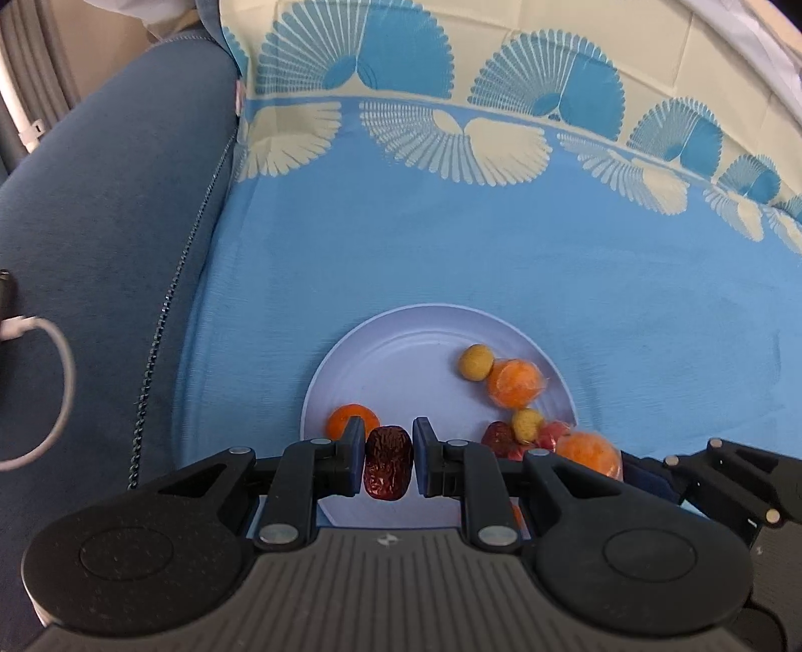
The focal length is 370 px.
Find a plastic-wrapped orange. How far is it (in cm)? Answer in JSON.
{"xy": [516, 381], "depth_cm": 25.1}
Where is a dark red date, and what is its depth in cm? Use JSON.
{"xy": [388, 447], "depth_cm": 13.2}
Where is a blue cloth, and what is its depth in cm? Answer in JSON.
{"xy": [101, 211], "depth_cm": 18.6}
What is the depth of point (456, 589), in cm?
4.7
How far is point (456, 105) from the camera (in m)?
0.455
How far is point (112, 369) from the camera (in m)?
0.184
